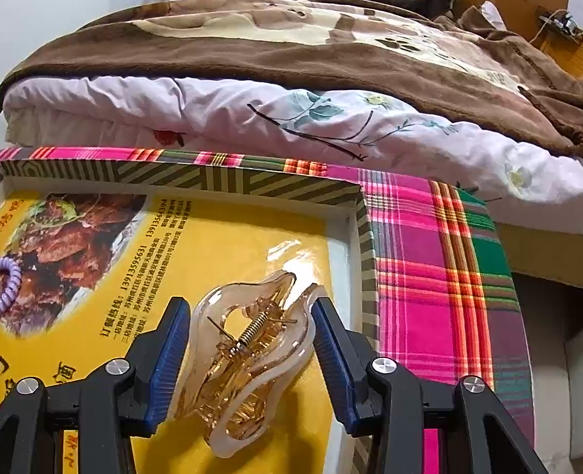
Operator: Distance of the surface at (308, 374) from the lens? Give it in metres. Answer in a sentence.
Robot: Relative to the camera, the surface at (308, 374) sits at a depth of 0.149 metres.
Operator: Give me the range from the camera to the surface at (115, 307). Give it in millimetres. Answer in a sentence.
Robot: The surface at (115, 307) sits 158 millimetres from the camera.
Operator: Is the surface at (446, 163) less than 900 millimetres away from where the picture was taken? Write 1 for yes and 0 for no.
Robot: 1
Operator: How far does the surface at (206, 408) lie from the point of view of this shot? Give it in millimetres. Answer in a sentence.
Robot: The distance between the lens and the surface at (206, 408) is 103 millimetres.
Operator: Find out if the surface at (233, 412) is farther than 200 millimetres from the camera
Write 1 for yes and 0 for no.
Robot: 0
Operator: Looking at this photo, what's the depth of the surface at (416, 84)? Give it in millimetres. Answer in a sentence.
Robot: The surface at (416, 84) is at a depth of 567 millimetres.
